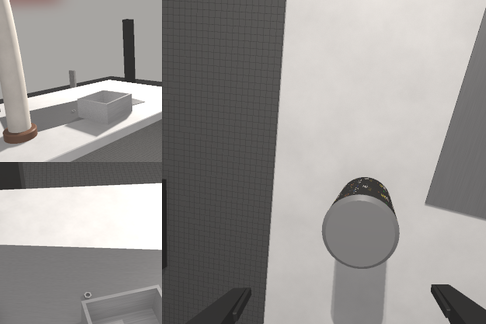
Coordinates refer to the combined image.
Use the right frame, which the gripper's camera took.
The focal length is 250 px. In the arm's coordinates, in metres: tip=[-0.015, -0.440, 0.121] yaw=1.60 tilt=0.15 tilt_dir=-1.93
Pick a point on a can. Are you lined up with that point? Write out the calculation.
Can: at (362, 224)
Spot straight below the gripper: (354, 227)
Offset right in the image ≈ 0.006 m
Offset up in the image ≈ 0.003 m
Image right, in the arm's axes = (cos(yaw), sin(yaw)) = (cos(1.60), sin(1.60)) = (-0.029, 1.000)
Image up, in the arm's axes = (-sin(yaw), cos(yaw)) = (-1.000, -0.029)
Move = offset right × image right + offset up × image up = 0.006 × (-0.029, 1.000) + 0.003 × (-1.000, -0.029) = (-0.003, 0.006) m
New position = tip + move = (-0.015, -0.440) + (-0.003, 0.006) = (-0.018, -0.434) m
Length of the move = √((-0.003)² + 0.006²) = 0.007 m
Lined up (within 0.02 m)? 0.007 < 0.02, so yes
